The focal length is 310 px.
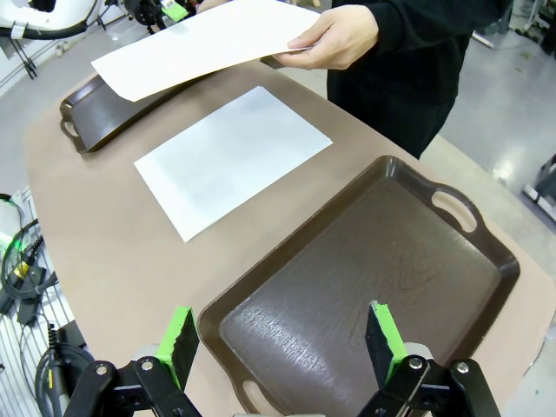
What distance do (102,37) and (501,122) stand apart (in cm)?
415.6

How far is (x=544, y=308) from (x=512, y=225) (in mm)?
1324

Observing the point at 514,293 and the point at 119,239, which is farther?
the point at 119,239

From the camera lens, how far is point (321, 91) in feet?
6.075

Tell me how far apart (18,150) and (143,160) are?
2.658 meters

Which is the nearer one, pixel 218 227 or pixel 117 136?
pixel 218 227

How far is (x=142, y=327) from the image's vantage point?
0.399m

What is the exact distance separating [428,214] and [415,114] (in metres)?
0.347

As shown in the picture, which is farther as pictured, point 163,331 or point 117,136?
point 117,136

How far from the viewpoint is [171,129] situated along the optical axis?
1.901 feet

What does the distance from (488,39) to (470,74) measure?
926 mm

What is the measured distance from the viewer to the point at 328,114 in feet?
1.838

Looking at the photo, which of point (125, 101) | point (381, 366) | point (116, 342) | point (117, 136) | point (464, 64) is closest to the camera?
point (381, 366)

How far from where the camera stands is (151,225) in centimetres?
47.7

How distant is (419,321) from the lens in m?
0.364

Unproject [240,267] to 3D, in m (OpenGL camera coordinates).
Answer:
(-0.055, -0.068, -0.431)

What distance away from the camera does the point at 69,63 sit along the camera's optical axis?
107.30 inches

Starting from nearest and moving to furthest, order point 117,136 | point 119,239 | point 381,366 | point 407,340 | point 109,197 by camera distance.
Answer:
1. point 381,366
2. point 407,340
3. point 119,239
4. point 109,197
5. point 117,136

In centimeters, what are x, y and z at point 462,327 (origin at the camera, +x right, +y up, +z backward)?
(24.4, -14.6, -35.1)

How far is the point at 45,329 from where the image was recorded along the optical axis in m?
0.538

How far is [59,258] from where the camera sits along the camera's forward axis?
46.3 centimetres

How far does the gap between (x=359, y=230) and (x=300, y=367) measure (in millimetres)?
203

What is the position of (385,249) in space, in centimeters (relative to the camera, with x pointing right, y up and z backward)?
(14.7, -4.4, -41.8)
